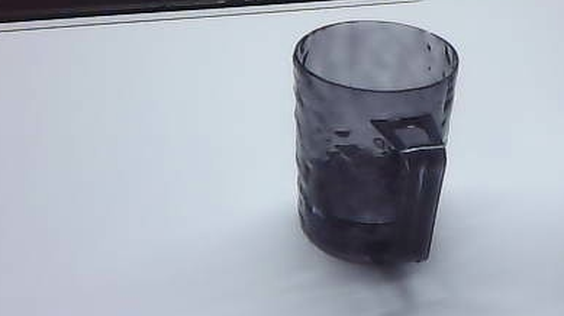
**Question:** Okay, and how long is the cup located at column 370, row 134?
**Answer:** ~11.9 centimeters

**Question:** Where along the depth axis is the cup located at column 370, row 134, counting from the camera?
**Answer:** ~28.1 centimeters

